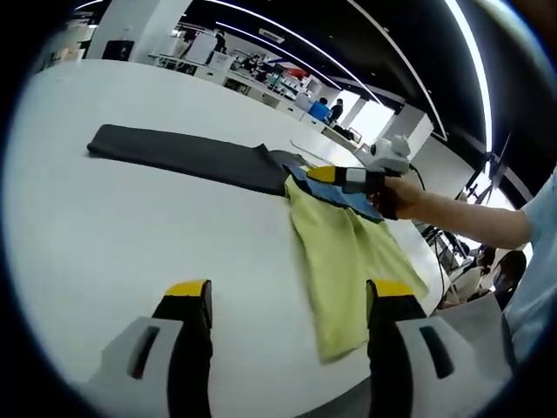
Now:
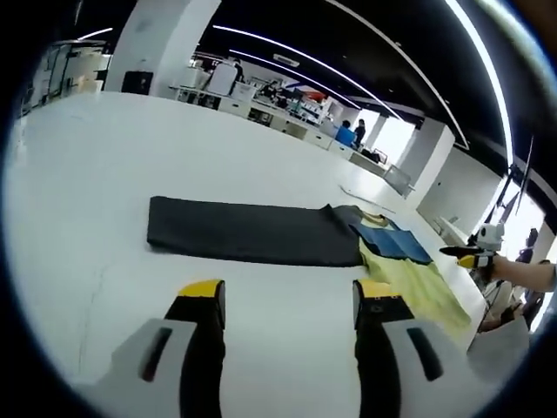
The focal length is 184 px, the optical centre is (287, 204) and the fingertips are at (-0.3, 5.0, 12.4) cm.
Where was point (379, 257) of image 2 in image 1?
[307, 194]
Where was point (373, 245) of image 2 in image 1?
[303, 182]
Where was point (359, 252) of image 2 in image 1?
[283, 184]
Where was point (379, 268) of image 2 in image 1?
[300, 198]
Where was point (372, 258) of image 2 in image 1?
[297, 191]
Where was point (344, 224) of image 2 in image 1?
[277, 163]
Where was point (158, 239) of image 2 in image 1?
[96, 146]
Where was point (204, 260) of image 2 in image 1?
[130, 165]
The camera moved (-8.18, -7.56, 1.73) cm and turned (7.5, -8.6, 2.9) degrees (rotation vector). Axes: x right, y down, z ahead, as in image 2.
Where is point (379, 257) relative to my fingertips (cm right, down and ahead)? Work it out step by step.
Match in image 1: (307, 194)
Lens distortion: too large to triangulate
Estimated depth ≈ 30.7 cm
Right of the camera ≈ 17.4 cm
Down from the camera ≈ 10.1 cm
From the fingertips = (right, down, depth) - fingertips = (17.4, 10.1, 30.7) - (-0.3, 5.0, 12.4) = (17.7, 5.1, 18.3) cm
Between the fingers? no
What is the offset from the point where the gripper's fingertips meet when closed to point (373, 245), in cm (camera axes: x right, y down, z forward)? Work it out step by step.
Match in image 1: (303, 182)
Lens distortion: too large to triangulate
Estimated depth ≈ 31.4 cm
Right of the camera ≈ 16.4 cm
Down from the camera ≈ 7.7 cm
From the fingertips = (right, down, depth) - fingertips = (16.4, 7.7, 31.4) - (-0.3, 5.0, 12.4) = (16.7, 2.7, 19.0) cm
Between the fingers? no
